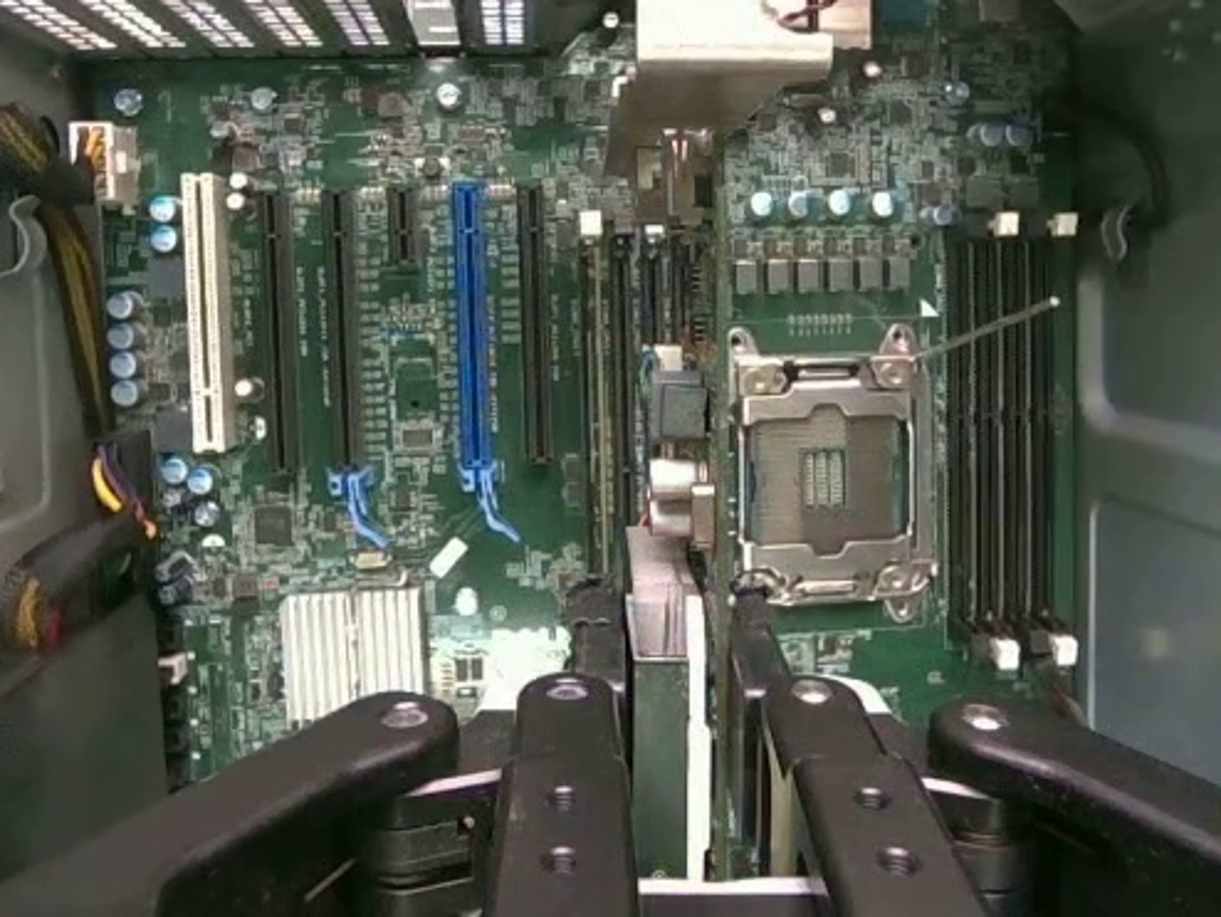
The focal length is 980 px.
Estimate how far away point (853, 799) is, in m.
0.085
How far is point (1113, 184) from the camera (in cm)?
31.5
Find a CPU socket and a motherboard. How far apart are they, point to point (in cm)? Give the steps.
CPU socket: pixel (831, 428), depth ≈ 32.7 cm
Motherboard: pixel (414, 359), depth ≈ 31.6 cm
Gap in the image plane ≈ 14.0 cm
Depth gap = 32.7 − 31.6 = 1.1 cm
Total distance = √(gap in the image plane² + depth gap²) = √(14.0² + 1.1²) = 14.0 cm
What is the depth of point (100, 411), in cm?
30.2
